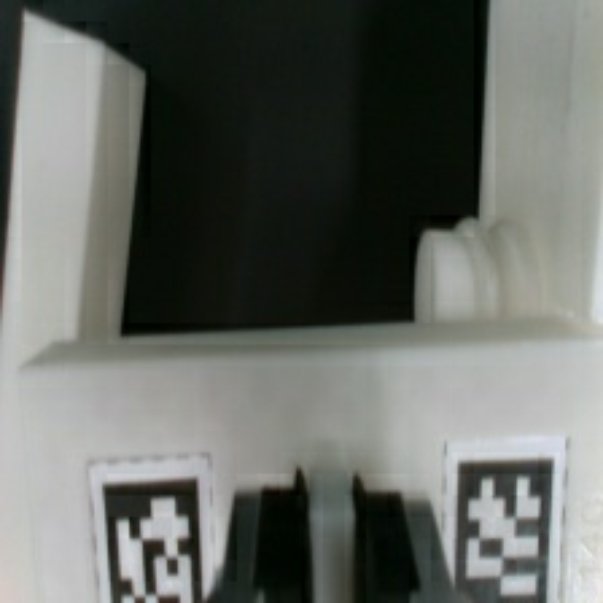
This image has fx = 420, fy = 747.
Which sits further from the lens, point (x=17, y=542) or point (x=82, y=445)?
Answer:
point (x=17, y=542)
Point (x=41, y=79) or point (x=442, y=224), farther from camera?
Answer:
point (x=442, y=224)
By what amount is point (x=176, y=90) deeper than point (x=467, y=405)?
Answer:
2.2 inches
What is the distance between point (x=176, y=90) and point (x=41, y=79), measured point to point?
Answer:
1.6 inches
